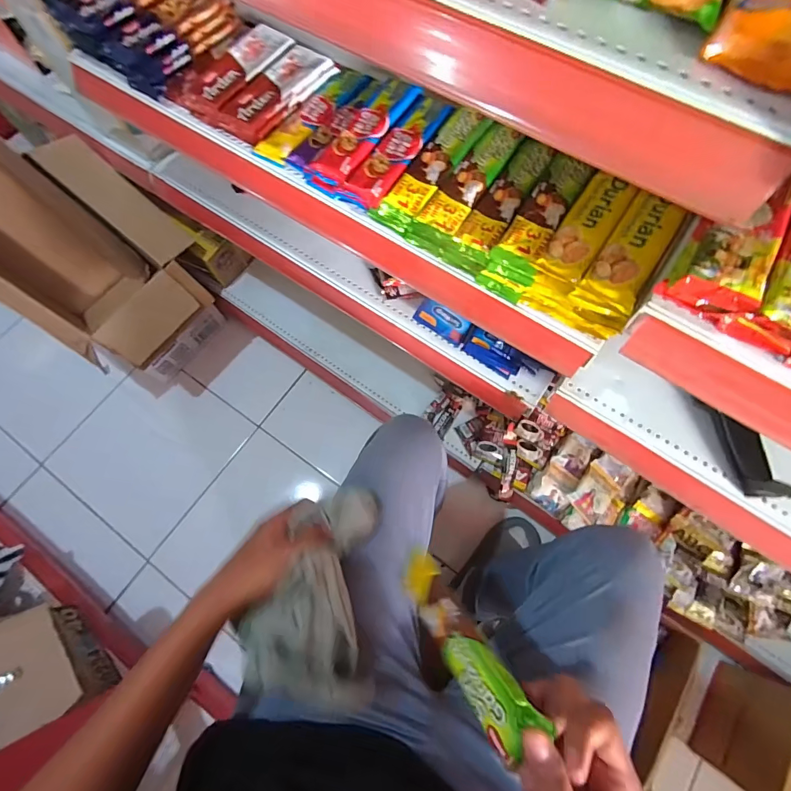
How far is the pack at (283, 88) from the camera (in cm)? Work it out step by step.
Edge pixels: (230, 134), (319, 54)
Actual span: about 16.3 cm
Span in the image = sqrt((319 - 230)^2 + (134 - 54)^2) = 120 px
Focal length: about 400 px
Depth = focal length * actual span / span in the image = 400 * 16.3 / 120 = 54.3 cm
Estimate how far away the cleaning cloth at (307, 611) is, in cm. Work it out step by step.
Edge pixels: (341, 488), (329, 709)
Actual span: about 21.6 cm
Span in the image = sqrt((341 - 329)^2 + (709 - 488)^2) = 221 px
Depth = focal length * actual span / span in the image = 400 * 21.6 / 221 = 39.1 cm
